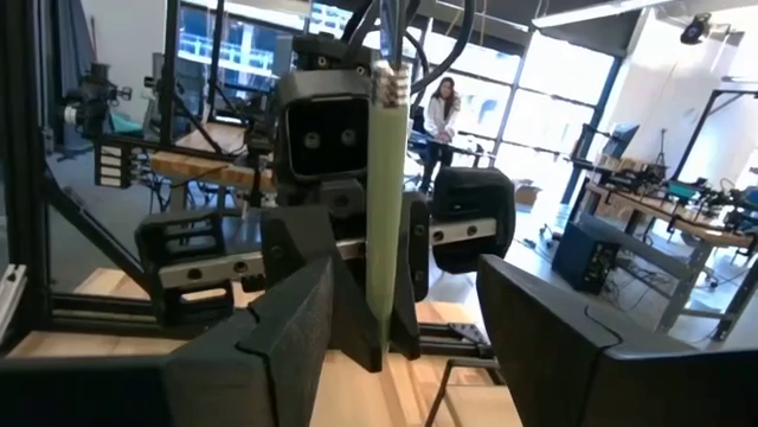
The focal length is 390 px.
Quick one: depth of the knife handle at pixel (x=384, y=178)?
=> I'd estimate 10.7 cm.
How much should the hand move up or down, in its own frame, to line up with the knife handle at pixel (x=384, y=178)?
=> The TCP, moving up or down in the gripper frame to center on the knife handle at pixel (x=384, y=178), needs to go 2.7 cm up.
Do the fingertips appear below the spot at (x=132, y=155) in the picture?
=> Yes.
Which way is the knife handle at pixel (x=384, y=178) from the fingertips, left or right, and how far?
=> Roughly 0.8 cm to the left for the knife handle at pixel (x=384, y=178).
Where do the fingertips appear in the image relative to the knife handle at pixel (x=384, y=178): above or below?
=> The fingertips appear below the knife handle at pixel (x=384, y=178) in the image.
